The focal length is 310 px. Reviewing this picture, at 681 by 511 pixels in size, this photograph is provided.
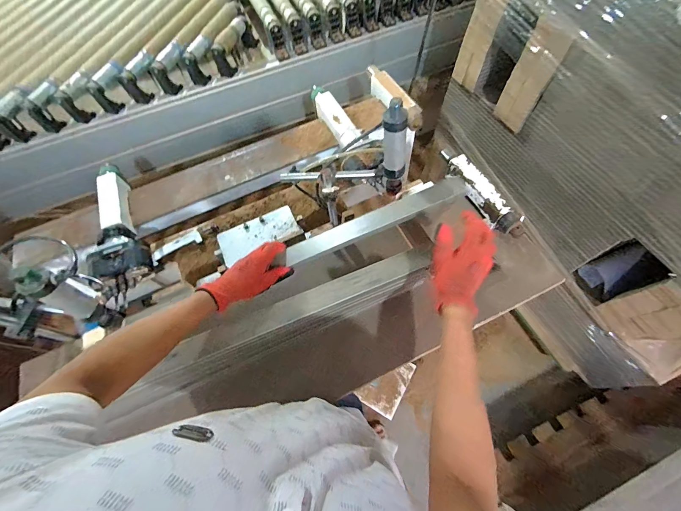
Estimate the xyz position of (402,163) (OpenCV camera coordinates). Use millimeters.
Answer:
(136, -202, 678)

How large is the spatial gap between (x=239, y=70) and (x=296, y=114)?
313 mm

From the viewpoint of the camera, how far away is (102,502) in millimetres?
186

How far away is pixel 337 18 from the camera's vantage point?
1223 millimetres

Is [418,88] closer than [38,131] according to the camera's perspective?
No

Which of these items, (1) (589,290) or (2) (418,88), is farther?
(2) (418,88)

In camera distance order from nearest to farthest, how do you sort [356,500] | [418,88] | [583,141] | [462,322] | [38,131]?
[356,500]
[462,322]
[583,141]
[38,131]
[418,88]

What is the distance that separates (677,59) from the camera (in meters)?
0.65

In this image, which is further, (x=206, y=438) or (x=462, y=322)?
(x=462, y=322)

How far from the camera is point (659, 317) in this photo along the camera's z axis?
2.846ft

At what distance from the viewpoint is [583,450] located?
1.02 metres

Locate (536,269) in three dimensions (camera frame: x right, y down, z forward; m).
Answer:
(0.458, 0.032, 0.716)

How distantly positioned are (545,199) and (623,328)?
492 mm

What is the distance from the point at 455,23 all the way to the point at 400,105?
125.0 centimetres

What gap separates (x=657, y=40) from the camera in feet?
2.15

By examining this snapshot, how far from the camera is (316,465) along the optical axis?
30.4 cm

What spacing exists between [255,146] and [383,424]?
121.2 cm

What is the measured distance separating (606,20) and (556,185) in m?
0.47

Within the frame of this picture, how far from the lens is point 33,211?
4.422 feet

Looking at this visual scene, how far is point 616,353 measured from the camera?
3.535 feet

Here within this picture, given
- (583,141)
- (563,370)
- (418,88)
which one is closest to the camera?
(583,141)

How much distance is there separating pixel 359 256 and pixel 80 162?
1255 millimetres

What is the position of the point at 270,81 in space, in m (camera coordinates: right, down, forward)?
(-0.296, -0.731, 1.289)
